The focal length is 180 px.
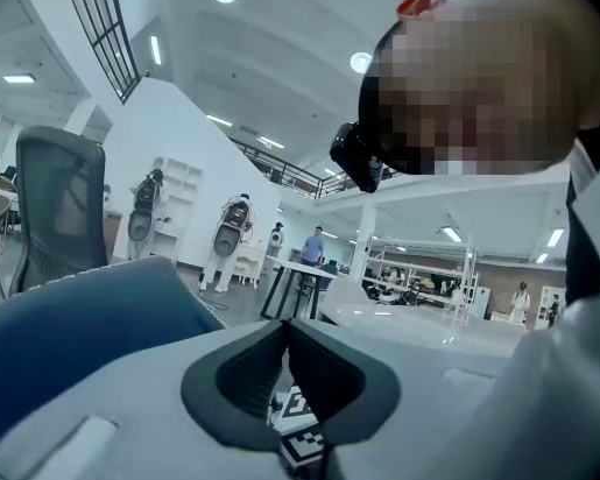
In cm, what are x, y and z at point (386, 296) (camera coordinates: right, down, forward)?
(172.7, 113.4, 327.1)

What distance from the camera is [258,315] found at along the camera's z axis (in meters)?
2.12

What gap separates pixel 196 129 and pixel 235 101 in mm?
4261

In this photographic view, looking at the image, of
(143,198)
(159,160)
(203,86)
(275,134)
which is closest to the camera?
(143,198)

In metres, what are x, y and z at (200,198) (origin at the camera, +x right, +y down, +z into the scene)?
(-1.922, -0.803, 3.065)

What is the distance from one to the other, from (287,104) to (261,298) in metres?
6.61

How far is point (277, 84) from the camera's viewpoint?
4.72 metres

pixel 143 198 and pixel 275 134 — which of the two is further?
pixel 275 134

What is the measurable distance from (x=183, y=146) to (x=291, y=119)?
195.69 inches

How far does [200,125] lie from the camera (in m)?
2.96

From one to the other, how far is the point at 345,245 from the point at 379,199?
5.89 m

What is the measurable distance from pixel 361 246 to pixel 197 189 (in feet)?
11.95

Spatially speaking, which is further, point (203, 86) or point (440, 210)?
point (203, 86)

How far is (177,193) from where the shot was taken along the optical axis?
9.157 feet

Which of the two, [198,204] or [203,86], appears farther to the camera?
[203,86]

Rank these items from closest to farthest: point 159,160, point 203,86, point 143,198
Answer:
point 143,198 < point 159,160 < point 203,86

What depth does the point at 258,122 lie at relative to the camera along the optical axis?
21.814ft

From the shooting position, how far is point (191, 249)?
3027 mm

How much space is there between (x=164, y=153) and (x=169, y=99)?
1341mm

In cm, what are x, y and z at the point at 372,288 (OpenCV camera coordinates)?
(163.1, 109.4, 377.3)

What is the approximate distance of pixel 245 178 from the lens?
3.52 m

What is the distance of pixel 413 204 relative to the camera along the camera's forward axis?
344.7 cm

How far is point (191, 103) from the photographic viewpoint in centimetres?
280.8
